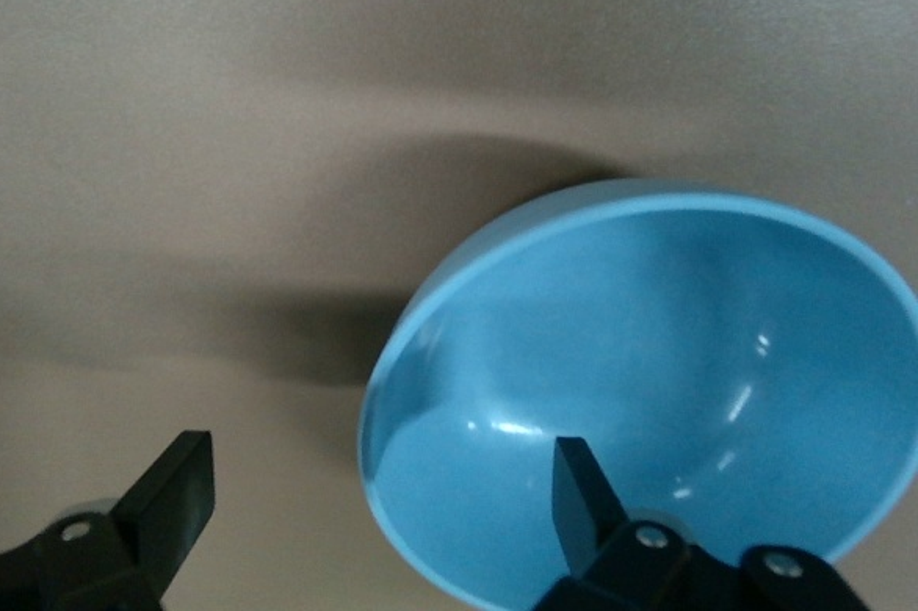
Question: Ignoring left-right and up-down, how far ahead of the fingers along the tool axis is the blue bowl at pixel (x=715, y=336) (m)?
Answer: 0.022 metres

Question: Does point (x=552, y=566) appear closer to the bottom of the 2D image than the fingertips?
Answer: yes

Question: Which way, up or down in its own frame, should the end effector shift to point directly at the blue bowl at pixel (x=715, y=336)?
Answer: up

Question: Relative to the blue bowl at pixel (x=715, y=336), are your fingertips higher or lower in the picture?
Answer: lower

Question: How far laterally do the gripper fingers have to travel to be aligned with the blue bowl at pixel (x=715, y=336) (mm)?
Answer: right: 99 millimetres

